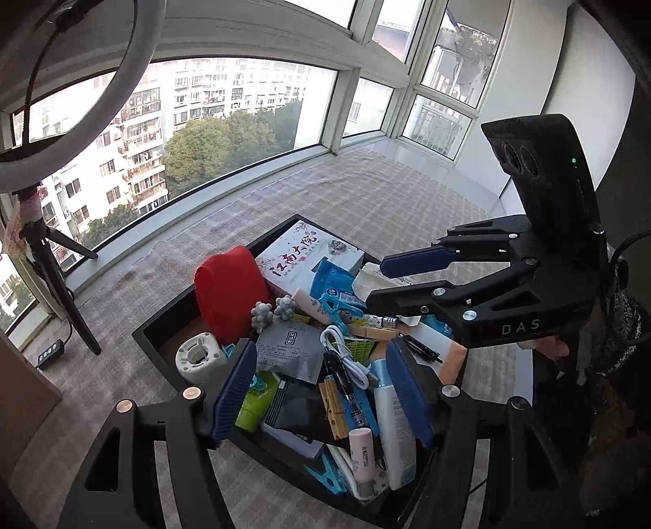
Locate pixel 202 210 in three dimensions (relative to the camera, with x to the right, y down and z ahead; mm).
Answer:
(-241, -131, 454)

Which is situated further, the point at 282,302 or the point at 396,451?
the point at 282,302

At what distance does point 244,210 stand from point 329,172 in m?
0.321

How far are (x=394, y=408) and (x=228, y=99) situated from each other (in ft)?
1.909

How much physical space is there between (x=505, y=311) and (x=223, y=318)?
0.794 feet

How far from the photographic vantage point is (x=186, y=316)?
0.920 feet

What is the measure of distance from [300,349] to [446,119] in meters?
1.477

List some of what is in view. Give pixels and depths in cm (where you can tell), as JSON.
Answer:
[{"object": "wooden peg", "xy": [334, 407], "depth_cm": 20.6}, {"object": "blue clothes peg", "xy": [336, 311], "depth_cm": 28.2}, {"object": "blue sachet", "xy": [332, 285], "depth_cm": 30.6}, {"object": "grey packet", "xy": [291, 350], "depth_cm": 24.0}, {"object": "white cable", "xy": [346, 354]}]

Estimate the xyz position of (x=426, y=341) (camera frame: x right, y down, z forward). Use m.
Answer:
(0.123, 0.077, 0.271)

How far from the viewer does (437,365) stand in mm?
252

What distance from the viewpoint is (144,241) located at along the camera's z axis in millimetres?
359

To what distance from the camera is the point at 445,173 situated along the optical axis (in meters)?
1.044

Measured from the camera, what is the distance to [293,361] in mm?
230

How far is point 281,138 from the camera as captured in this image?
61.5 centimetres

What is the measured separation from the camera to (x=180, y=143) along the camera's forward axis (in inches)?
14.34

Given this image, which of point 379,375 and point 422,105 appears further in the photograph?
point 422,105

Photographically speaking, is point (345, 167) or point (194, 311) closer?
point (194, 311)

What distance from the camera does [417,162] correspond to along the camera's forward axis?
3.326 ft
